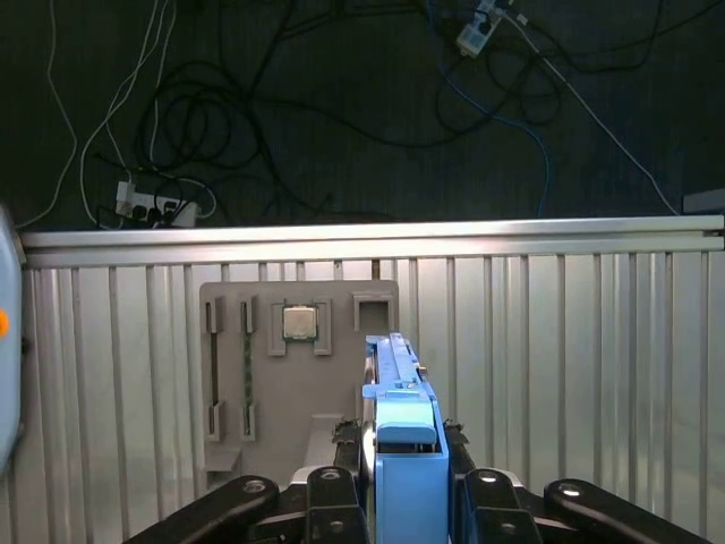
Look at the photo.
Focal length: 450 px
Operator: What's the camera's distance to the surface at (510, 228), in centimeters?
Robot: 47.3 cm.
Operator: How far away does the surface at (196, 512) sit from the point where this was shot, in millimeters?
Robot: 94 mm.
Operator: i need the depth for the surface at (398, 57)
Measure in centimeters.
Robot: 126.6 cm.
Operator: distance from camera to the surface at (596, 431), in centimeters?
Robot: 48.5 cm.
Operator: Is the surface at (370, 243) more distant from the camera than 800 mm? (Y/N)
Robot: N.
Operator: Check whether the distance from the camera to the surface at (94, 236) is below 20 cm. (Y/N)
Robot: N.
